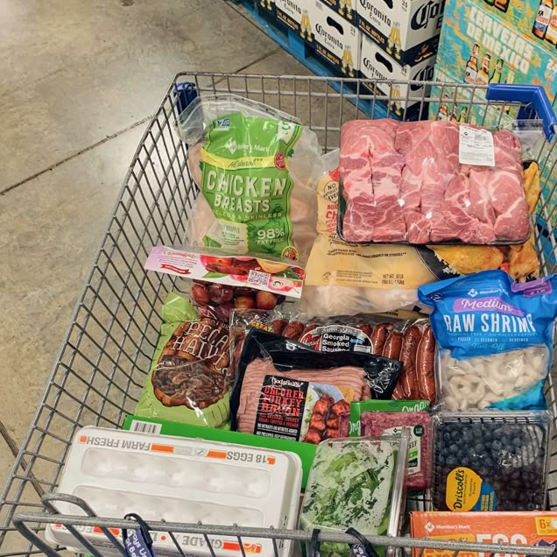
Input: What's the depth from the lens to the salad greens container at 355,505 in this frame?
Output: 1.16m
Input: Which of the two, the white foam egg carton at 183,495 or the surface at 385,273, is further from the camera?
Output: the surface at 385,273
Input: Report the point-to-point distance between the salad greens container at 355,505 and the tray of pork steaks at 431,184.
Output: 0.60m
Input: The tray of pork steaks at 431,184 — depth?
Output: 1.48m
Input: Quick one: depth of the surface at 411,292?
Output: 1.50m
